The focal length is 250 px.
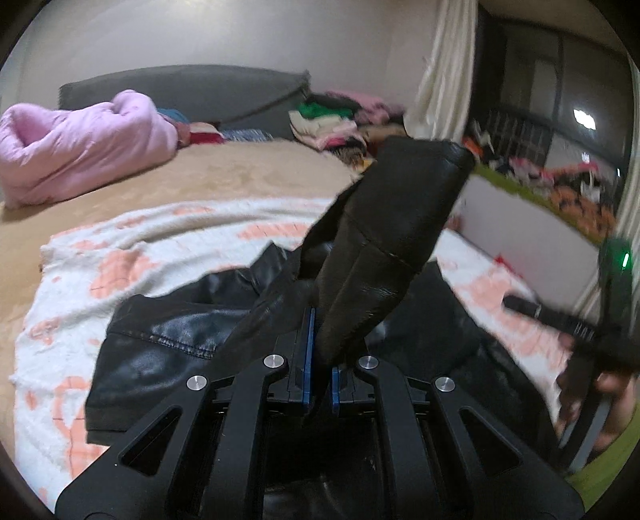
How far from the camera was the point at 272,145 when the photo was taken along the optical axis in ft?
4.861

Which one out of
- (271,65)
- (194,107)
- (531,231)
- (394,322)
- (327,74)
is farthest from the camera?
(327,74)

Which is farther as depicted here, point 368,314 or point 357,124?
point 357,124

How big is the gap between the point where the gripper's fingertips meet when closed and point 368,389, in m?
0.066

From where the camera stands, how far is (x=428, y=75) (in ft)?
4.701

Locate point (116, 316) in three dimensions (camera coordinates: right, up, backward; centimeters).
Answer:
(-23.7, -7.2, -20.8)

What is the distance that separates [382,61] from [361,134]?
1268 mm

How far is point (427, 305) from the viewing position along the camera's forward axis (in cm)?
31.4

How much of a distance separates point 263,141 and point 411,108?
120.0cm

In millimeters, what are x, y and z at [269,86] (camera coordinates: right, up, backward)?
(-399, 1320, -1583)

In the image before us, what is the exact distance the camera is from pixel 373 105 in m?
1.507

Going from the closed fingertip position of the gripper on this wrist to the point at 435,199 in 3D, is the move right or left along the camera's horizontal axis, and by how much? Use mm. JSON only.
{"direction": "right", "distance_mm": 31}

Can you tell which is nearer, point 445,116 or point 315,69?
point 445,116

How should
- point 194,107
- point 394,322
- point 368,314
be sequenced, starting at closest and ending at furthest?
point 368,314
point 394,322
point 194,107

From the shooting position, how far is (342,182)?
0.936m

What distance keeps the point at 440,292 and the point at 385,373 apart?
0.318 meters

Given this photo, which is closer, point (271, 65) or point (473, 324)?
point (473, 324)

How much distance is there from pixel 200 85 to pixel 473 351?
6.799ft

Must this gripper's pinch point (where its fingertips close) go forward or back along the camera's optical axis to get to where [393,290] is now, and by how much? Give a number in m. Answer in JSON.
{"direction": "back", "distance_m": 0.062}

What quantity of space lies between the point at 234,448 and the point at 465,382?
0.996 feet

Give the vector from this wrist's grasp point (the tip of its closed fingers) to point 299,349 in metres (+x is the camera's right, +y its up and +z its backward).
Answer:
(-0.007, 0.001, 0.048)

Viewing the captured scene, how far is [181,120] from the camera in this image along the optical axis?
3.463 ft

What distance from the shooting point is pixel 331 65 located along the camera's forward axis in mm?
1794

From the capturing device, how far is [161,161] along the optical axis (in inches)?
32.72

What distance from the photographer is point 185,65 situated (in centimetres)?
126.2

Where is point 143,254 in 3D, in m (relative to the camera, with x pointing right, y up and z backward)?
(-0.296, 0.000, -0.337)

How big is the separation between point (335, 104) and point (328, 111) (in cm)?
8.1
